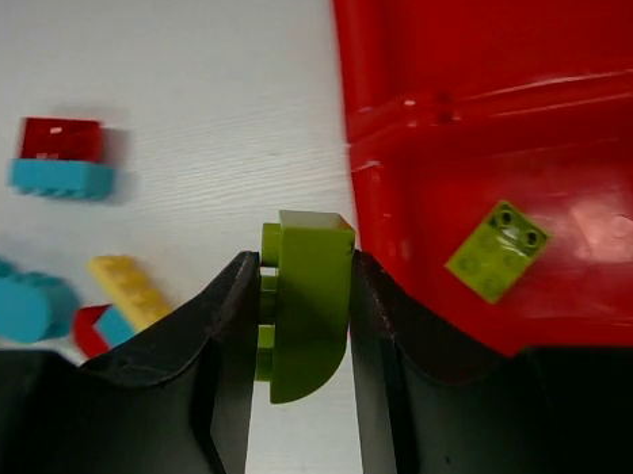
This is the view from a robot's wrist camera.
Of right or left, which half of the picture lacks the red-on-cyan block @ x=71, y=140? Right
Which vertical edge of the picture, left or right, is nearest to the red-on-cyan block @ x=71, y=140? Left
